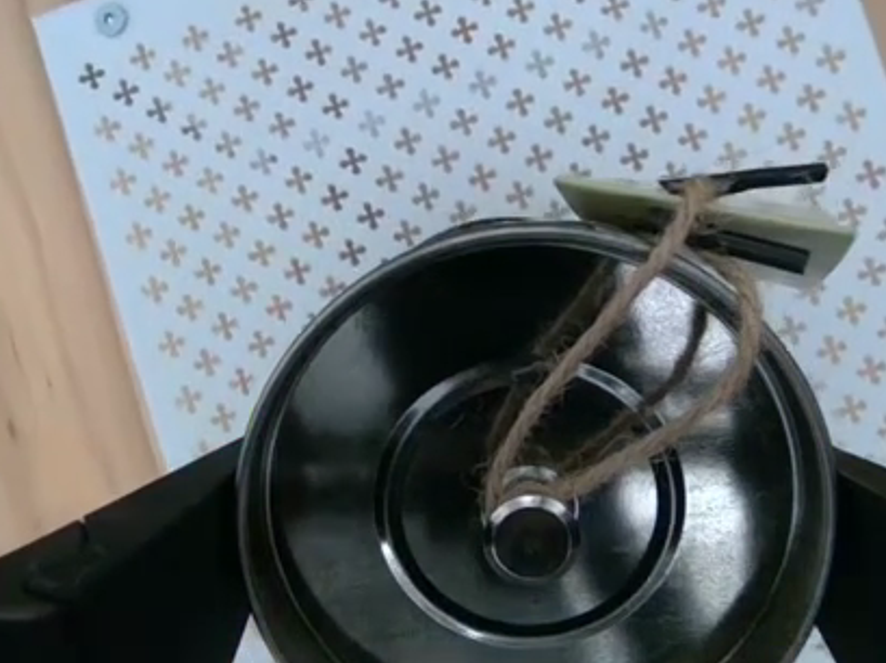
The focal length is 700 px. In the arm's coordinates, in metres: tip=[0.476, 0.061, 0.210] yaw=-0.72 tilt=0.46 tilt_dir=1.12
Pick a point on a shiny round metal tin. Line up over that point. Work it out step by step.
Shiny round metal tin: at (533, 473)
Spot straight below the gripper: (528, 472)
Gap right in the image: about 0.002 m
Gap up in the image: about 0.001 m
Image right, in the arm's axes = (cos(yaw), sin(yaw)) = (cos(-0.72), sin(-0.72)) = (0.752, -0.659)
Image up, in the arm's axes = (-sin(yaw), cos(yaw)) = (0.659, 0.752)
Move = gap right * image right + gap up * image up = 0.002 * (0.752, -0.659) + 0.001 * (0.659, 0.752) = (0.002, -0.001) m
Target = tip + move = (0.476, 0.061) + (0.002, -0.001) = (0.478, 0.060) m
Distance to move = sqrt(0.002^2 + (-0.001)^2) = 0.002 m
Lined up before moving (within 0.02 m)? 0.002 < 0.02, so yes
